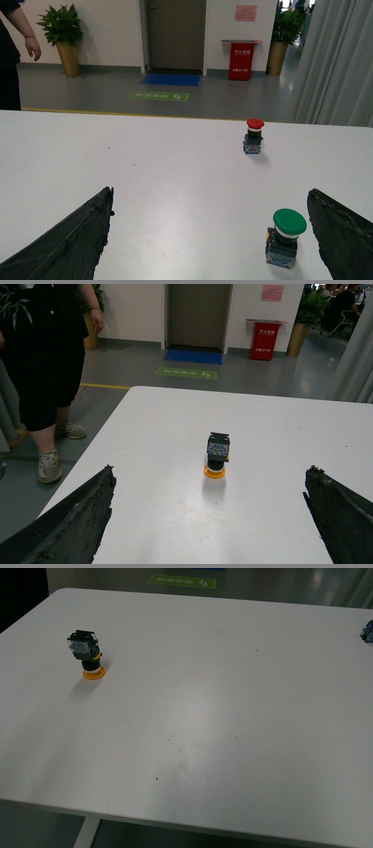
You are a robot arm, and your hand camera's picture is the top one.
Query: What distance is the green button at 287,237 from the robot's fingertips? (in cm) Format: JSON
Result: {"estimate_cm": 19.5}
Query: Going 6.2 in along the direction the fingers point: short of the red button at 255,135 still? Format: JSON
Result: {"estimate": true}
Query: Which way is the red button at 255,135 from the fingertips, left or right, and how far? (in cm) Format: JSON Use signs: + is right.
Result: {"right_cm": 13.7}
